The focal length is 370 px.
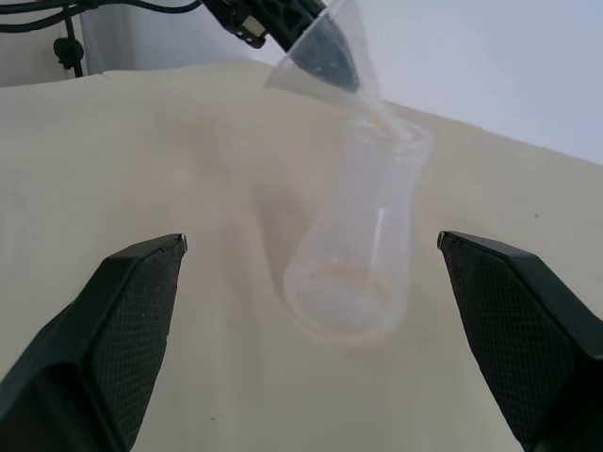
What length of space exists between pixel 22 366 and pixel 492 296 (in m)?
0.09

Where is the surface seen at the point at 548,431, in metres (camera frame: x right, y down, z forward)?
(0.042, 0.035, 0.062)

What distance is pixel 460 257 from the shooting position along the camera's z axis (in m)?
0.09

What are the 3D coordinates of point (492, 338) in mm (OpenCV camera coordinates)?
(40, 23, 76)

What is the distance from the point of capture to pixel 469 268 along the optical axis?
87 mm

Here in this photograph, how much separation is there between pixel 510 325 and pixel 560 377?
0.01 metres

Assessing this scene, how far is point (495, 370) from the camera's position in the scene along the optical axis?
2.96 inches

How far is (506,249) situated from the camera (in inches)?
3.10

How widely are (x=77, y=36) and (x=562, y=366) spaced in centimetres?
112.6

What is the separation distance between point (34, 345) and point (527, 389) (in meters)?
0.09

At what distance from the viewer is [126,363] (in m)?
0.07

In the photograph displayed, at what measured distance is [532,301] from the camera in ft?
0.21

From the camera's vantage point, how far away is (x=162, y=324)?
3.33 inches

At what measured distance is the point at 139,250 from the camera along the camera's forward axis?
82mm

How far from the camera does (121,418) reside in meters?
0.06

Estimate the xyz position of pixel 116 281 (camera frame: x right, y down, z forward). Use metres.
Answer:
(-0.033, 0.010, 0.067)
